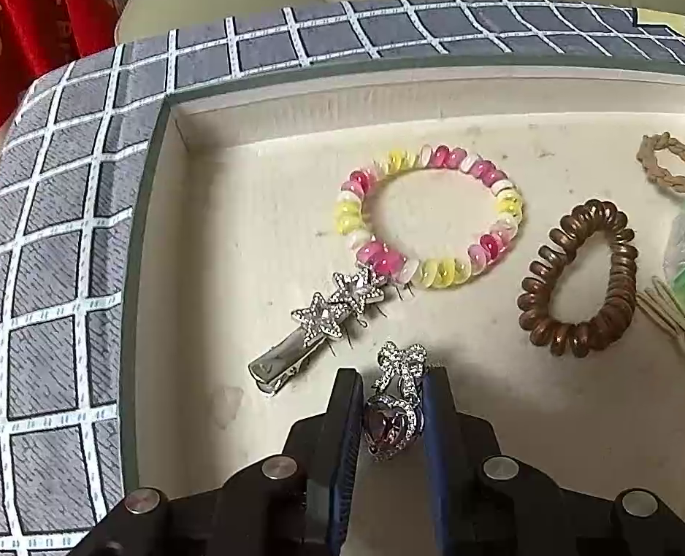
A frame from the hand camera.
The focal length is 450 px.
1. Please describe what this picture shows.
A black two-jaw gripper is positioned around a sparkling silver ornament in a shallow tray that also holds several accessories, with a grey and white checked cloth around the tray.
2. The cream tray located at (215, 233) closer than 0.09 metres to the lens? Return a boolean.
false
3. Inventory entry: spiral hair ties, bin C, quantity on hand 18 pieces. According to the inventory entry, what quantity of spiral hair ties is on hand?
18 pieces
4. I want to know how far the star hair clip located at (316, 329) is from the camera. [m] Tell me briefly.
The range from the camera to the star hair clip located at (316, 329) is 0.135 metres.
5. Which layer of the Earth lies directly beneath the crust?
The mantle
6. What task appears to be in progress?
The gripper appears to be picking up a silver, jewelled ornament from a shallow tray.
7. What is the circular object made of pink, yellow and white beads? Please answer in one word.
Bracelet
